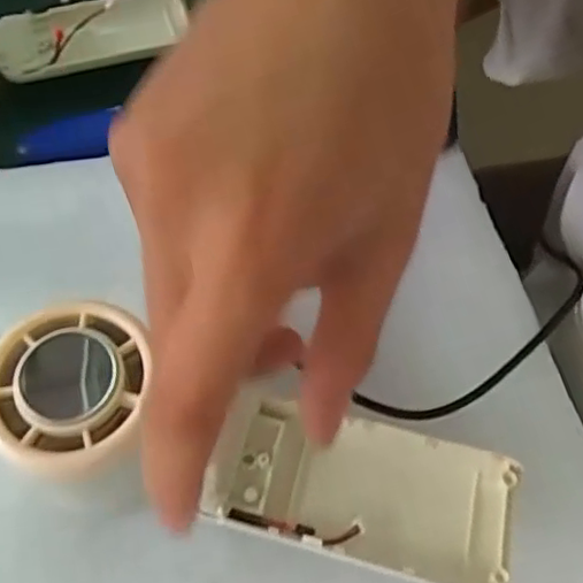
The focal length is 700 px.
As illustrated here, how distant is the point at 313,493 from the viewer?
0.230 meters

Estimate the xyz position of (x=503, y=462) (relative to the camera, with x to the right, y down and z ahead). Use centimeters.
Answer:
(6.4, 5.2, 22.6)

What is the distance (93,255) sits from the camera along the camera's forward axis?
0.964 feet

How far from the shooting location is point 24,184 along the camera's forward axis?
30.7 centimetres

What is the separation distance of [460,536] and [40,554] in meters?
0.135

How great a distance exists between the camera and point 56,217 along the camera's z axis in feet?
0.987

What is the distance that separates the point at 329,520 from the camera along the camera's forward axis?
8.94 inches

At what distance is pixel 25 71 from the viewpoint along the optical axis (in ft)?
1.114

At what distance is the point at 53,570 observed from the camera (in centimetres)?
23.3

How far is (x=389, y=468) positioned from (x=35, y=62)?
0.259 m

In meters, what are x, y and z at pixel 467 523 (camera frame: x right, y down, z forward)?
(0.053, 0.070, 0.224)

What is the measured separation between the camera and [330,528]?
0.226 metres

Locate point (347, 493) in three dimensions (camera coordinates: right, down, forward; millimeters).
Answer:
(17, 63, 230)

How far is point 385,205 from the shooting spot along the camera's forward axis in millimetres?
166
